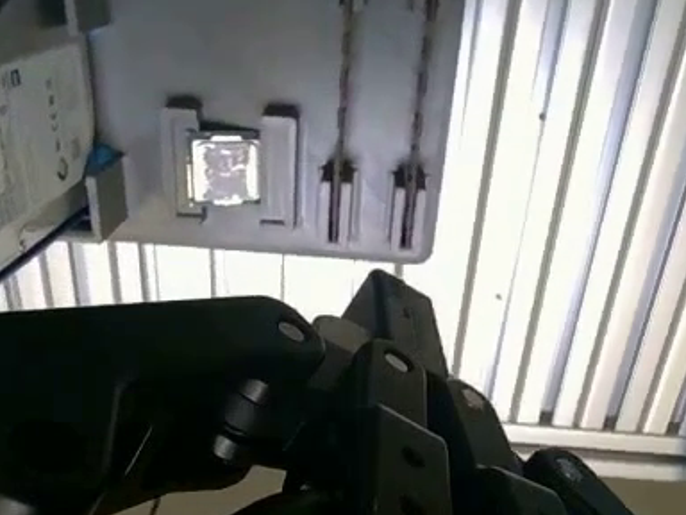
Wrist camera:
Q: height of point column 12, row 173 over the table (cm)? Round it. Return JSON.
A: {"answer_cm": 9}
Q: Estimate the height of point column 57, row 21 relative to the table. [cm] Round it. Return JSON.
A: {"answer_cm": 4}
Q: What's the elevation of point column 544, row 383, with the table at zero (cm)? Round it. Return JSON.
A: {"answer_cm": 0}
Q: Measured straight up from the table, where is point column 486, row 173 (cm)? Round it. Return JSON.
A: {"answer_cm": 0}
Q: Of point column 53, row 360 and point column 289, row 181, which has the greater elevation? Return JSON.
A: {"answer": "point column 53, row 360"}
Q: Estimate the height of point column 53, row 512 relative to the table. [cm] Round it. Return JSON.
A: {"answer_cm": 30}
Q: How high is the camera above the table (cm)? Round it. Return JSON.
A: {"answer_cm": 35}
